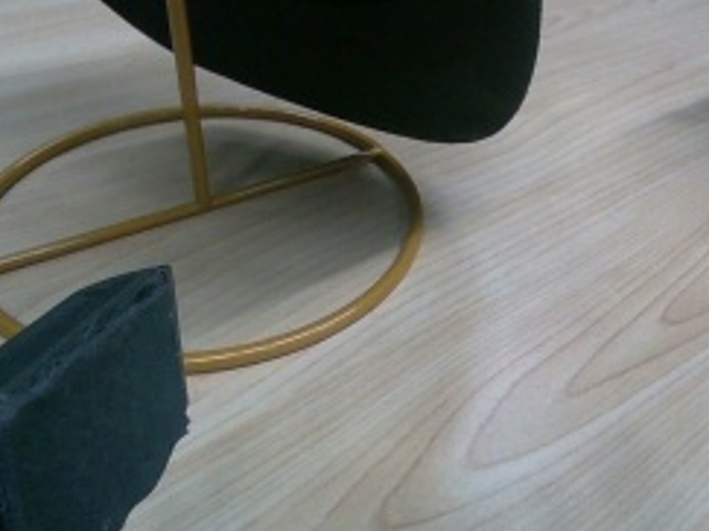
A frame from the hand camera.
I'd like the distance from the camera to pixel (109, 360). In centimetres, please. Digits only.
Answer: 7.4
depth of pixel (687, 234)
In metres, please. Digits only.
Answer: 0.237
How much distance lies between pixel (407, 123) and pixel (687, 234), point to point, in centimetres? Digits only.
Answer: 12.4
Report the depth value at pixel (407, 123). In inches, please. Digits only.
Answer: 8.0
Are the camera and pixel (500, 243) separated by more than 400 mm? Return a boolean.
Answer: False
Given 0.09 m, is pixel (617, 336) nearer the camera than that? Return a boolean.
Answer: False
